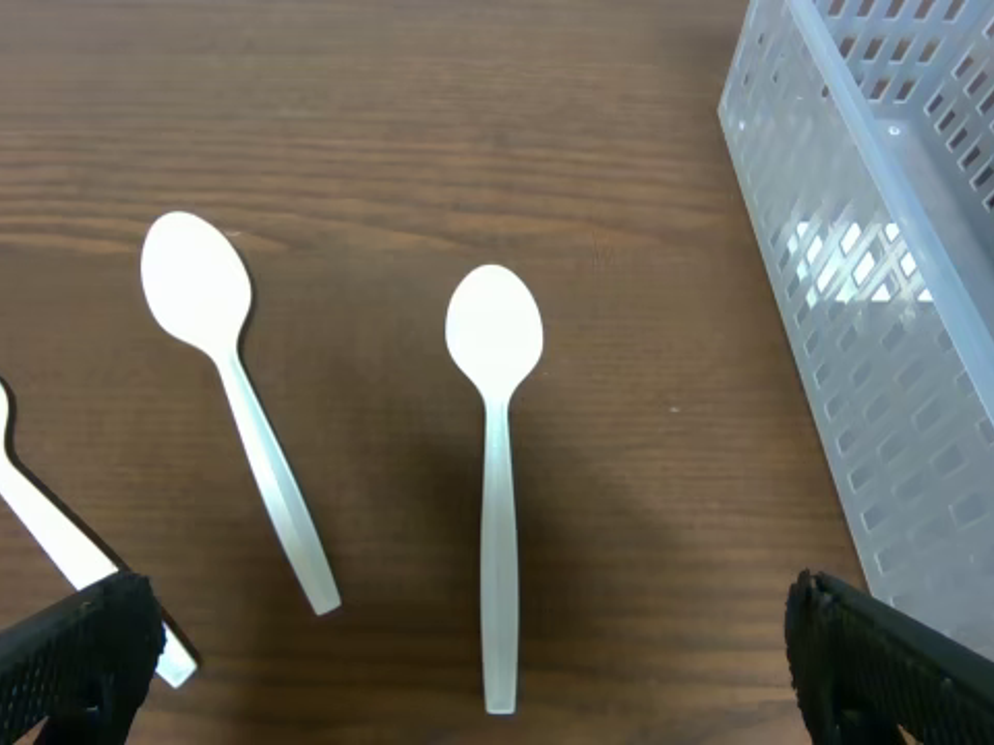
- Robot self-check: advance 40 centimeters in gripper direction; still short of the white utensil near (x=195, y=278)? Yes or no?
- no
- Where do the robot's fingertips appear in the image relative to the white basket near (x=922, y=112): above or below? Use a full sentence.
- In the image, the robot's fingertips are below the white basket near (x=922, y=112).
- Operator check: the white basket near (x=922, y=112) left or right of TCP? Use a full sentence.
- The white basket lies to the gripper's right.
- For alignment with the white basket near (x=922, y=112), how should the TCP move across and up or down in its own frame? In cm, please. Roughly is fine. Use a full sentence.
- In gripper coordinates, pointing the fingers straight at the white basket near (x=922, y=112) calls for a shift of 23 centimeters to the right and 4 centimeters up.
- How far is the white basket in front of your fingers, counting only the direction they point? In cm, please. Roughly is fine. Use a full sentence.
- Along the tool axis, the white basket sits beyond the tool tip by 29 centimeters.
